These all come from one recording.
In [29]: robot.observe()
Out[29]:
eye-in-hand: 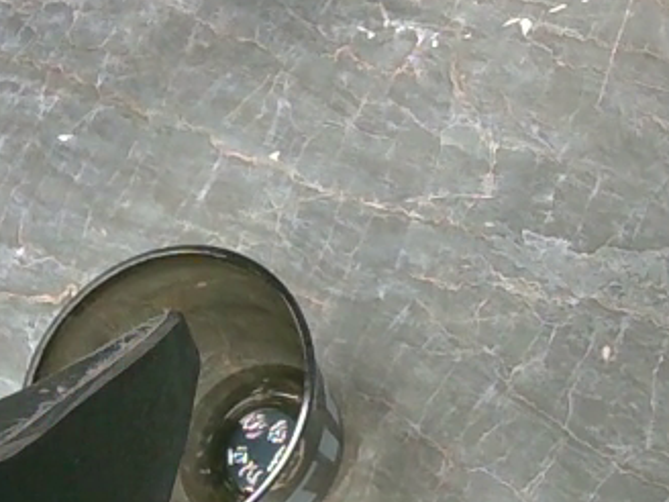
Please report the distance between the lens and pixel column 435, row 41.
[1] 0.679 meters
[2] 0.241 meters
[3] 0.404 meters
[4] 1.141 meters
3
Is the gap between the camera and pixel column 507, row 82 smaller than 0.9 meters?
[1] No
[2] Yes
2
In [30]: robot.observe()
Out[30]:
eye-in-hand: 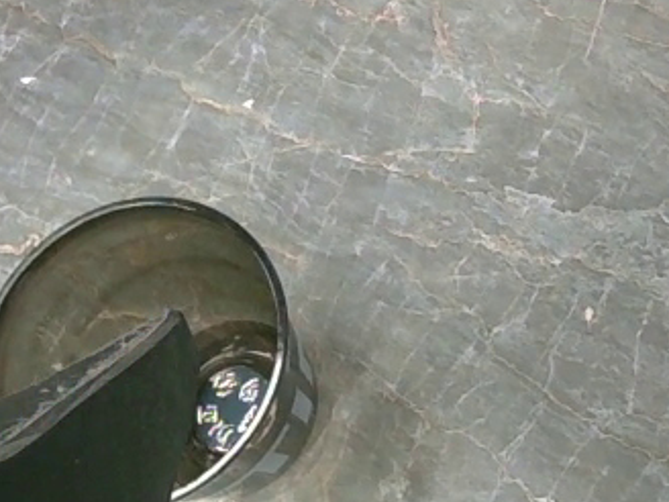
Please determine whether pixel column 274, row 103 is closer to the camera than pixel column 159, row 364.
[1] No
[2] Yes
1
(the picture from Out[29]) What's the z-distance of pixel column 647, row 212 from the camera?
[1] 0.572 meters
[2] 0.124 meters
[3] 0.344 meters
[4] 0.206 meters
3
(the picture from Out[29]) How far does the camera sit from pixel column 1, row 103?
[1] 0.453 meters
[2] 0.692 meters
1
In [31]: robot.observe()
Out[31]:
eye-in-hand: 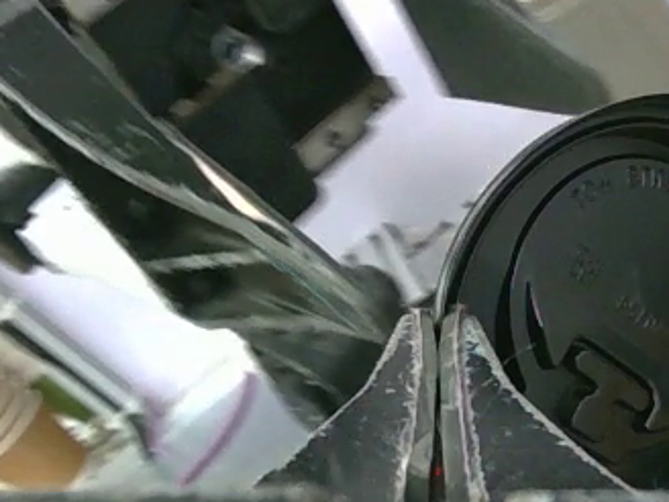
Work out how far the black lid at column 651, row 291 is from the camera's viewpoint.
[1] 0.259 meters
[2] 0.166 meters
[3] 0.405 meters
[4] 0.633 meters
2
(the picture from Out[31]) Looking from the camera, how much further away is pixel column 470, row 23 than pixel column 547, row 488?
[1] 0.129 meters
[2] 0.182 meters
2
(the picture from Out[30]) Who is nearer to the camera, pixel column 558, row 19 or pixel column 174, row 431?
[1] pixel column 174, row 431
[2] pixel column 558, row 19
1
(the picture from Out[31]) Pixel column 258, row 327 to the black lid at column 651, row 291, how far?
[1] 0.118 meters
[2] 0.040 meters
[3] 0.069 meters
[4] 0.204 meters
1
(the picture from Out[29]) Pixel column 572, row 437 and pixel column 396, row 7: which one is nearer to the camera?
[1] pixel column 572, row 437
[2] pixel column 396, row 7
1
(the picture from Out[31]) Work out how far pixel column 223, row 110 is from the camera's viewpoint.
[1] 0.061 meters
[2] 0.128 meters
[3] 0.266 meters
3
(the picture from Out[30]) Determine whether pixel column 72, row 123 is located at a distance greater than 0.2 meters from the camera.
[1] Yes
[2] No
1
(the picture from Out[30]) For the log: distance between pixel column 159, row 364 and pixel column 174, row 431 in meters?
0.014 meters.
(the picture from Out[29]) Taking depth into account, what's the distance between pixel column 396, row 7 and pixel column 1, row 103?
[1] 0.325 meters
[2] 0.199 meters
2
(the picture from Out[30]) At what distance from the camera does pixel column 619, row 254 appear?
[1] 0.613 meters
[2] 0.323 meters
2
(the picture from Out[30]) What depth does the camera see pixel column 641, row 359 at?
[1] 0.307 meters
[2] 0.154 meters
1
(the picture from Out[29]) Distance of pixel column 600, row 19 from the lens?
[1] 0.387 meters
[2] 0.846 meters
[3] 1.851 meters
1
